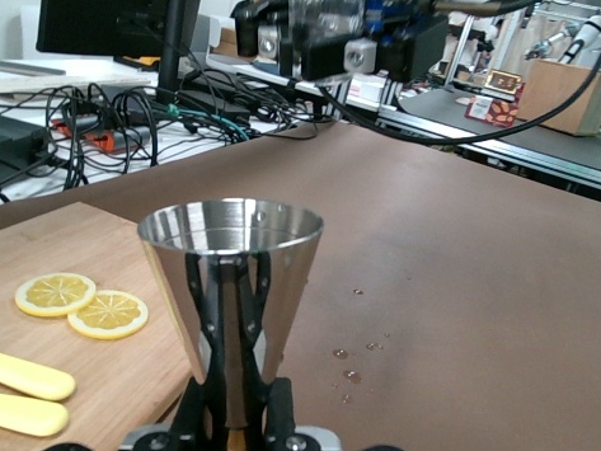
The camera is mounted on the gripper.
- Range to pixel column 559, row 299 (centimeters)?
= 67.1
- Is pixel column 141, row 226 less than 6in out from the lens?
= Yes.
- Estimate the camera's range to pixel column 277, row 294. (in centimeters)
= 10.8
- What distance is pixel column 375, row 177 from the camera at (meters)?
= 1.009
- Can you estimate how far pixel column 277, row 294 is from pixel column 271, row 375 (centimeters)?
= 2.5
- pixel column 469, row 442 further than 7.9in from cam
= Yes.
